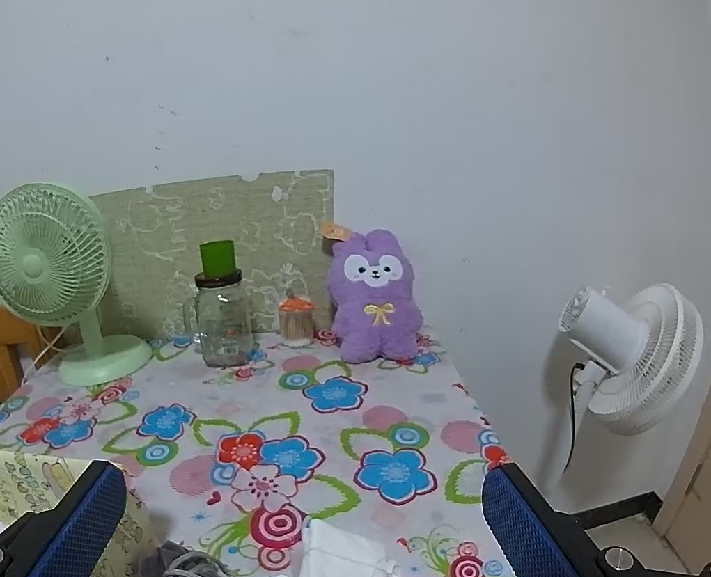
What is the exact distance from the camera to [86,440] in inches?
16.85

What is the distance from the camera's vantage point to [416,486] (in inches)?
14.77

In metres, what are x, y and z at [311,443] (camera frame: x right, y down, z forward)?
(-0.046, 0.168, 0.445)

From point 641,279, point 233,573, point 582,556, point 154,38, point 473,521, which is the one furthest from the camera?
point 641,279

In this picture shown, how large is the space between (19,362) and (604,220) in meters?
1.285

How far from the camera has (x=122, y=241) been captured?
69.9 cm

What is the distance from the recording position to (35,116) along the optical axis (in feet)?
1.978

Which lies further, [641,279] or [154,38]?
[641,279]

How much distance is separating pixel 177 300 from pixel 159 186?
8.36 inches

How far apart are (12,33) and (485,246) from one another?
1.039 m

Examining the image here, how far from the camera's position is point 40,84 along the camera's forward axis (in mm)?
586

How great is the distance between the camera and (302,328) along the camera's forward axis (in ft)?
2.283

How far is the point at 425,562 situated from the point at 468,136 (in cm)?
66.3

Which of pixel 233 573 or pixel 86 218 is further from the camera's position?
pixel 86 218

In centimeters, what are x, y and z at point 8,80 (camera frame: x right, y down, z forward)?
(-65.6, -45.0, 56.8)

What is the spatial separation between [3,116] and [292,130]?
589 millimetres

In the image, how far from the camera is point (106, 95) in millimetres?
620

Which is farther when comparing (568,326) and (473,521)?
(568,326)

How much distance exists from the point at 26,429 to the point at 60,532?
55.4 cm

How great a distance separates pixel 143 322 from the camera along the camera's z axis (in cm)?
74.1

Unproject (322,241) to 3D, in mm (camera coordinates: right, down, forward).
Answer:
(-56, -81, 743)

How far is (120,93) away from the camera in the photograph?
2.049ft

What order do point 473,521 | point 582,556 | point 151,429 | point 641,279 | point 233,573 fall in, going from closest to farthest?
point 582,556, point 233,573, point 473,521, point 151,429, point 641,279
